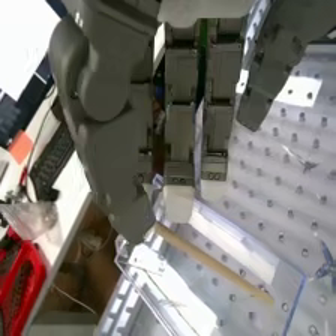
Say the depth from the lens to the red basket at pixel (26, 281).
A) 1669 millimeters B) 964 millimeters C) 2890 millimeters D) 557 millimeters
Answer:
D
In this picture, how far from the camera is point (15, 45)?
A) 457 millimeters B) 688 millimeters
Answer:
B
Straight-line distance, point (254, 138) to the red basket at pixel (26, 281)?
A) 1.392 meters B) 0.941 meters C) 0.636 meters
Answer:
C
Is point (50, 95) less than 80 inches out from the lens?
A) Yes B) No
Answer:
A
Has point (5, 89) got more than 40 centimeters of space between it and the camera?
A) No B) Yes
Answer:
B
